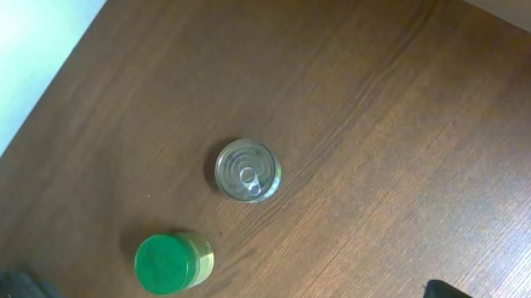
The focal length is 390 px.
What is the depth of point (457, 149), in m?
0.423
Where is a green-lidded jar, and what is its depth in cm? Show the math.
Pixel: (176, 257)
Edges: (171, 234), (176, 291)
Apparent size = √((176 − 171)² + (291 − 234)²) = 57 px
Actual size ≈ 6.0 cm
Depth = focal length × actual size ÷ apparent size = 390 × 6.0 ÷ 57 = 41.1 cm
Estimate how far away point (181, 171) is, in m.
0.528
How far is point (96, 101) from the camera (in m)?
0.591
